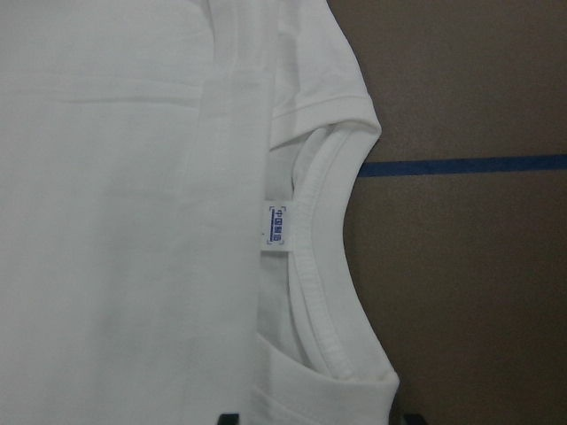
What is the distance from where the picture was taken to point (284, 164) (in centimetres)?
24.7

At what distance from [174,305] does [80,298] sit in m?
0.052

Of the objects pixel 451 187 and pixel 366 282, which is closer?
pixel 366 282

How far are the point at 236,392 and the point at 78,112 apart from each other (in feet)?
0.709

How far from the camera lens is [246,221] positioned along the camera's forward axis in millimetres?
230

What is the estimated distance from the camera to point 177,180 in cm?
24.8

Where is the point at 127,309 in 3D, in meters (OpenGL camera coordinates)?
(-0.081, -0.051, -0.212)

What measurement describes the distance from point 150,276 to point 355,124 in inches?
5.97

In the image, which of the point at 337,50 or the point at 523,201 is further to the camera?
the point at 337,50

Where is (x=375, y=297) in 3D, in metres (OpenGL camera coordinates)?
(0.046, -0.044, -0.207)

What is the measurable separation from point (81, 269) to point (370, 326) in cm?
15.7

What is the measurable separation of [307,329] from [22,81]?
27.9 centimetres

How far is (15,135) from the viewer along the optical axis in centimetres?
27.7

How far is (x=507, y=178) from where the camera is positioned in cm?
23.5

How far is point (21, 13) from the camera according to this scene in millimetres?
345

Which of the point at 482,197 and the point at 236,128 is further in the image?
the point at 236,128

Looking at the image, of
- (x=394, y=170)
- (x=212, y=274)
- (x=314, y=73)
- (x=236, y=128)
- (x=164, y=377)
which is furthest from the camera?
(x=314, y=73)

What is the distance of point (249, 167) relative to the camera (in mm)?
248

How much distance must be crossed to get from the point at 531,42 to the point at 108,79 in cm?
30.1

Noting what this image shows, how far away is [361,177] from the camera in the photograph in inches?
9.51

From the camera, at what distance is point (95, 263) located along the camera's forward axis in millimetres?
226

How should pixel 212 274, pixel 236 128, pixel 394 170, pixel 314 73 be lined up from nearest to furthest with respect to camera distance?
pixel 212 274
pixel 394 170
pixel 236 128
pixel 314 73

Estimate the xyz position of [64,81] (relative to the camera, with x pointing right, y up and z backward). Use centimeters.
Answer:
(-16.3, 9.6, -30.2)
